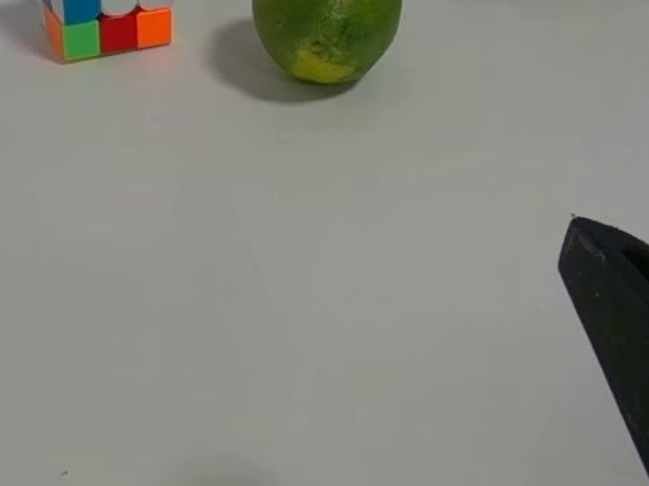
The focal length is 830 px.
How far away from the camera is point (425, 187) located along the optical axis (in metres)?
0.329

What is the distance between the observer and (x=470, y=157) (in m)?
0.347

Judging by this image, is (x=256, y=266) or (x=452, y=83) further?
(x=452, y=83)

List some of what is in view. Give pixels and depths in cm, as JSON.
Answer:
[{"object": "fruit", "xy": [327, 0], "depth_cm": 33.7}]

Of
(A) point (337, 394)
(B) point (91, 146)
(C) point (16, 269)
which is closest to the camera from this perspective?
(A) point (337, 394)

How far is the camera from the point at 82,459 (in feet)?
0.711

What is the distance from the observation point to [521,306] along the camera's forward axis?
0.921ft

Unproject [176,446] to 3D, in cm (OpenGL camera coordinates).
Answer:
(-4.1, -5.6, -22.3)

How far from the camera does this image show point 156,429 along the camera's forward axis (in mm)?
227

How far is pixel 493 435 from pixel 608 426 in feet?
0.106

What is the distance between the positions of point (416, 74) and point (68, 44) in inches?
6.49

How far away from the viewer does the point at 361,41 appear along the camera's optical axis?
1.146ft

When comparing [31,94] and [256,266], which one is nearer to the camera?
[256,266]

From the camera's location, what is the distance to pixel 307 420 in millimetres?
235

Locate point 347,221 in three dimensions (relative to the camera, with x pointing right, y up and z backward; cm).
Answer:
(0.7, 0.8, -30.9)

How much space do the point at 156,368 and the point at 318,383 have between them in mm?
48

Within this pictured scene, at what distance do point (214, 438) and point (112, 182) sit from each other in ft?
0.425

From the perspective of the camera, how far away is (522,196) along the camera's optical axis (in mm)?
329
